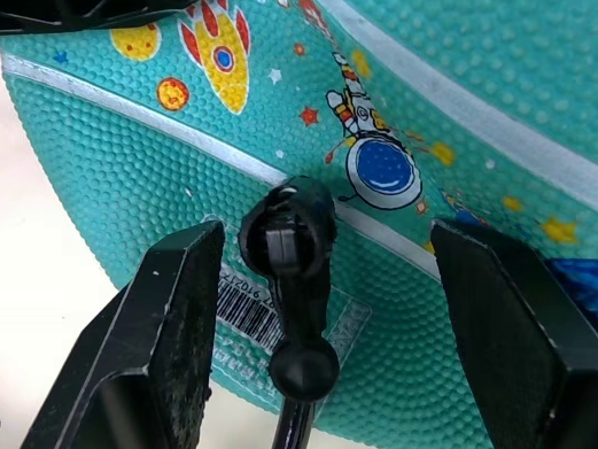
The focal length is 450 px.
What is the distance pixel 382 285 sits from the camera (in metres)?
0.116

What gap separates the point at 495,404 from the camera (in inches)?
3.04

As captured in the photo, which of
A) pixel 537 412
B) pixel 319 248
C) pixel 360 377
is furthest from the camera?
pixel 360 377

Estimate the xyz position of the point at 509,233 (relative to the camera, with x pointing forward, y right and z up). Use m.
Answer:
(0.081, 0.037, -0.002)

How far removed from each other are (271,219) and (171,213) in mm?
37

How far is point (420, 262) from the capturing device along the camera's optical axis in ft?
0.374

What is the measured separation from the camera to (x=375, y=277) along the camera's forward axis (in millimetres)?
117

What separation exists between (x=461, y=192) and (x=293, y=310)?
4.1 cm

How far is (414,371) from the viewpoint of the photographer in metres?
0.110

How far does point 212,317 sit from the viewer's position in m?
0.103

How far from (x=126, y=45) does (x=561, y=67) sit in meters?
0.096

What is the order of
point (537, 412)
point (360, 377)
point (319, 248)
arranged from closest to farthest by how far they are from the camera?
1. point (537, 412)
2. point (319, 248)
3. point (360, 377)

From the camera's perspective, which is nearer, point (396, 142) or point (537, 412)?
point (537, 412)

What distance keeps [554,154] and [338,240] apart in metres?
0.061

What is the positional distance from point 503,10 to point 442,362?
78 mm

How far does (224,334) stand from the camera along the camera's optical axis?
0.117 meters

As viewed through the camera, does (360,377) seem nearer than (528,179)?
No

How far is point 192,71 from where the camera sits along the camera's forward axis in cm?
11.3

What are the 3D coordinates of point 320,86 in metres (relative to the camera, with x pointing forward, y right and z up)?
(0.111, 0.005, 0.034)

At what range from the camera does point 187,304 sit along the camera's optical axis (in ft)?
0.248

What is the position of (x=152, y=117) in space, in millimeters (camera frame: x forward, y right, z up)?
(115, -39, 28)

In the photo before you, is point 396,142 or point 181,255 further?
point 396,142
